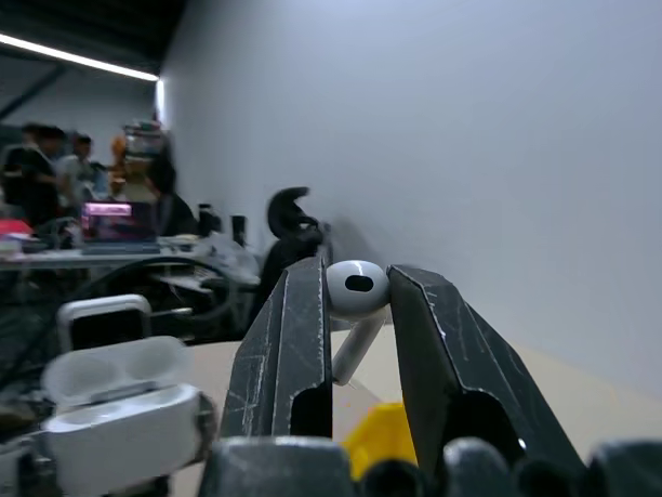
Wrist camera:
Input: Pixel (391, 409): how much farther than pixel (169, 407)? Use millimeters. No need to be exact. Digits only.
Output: 239
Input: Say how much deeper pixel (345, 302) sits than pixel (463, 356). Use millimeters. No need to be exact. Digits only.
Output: 33
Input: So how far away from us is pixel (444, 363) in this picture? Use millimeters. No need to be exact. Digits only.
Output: 64
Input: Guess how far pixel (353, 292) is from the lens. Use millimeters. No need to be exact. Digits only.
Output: 97
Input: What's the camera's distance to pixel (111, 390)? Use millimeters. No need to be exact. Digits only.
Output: 210
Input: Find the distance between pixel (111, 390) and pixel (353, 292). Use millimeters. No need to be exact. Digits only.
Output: 172
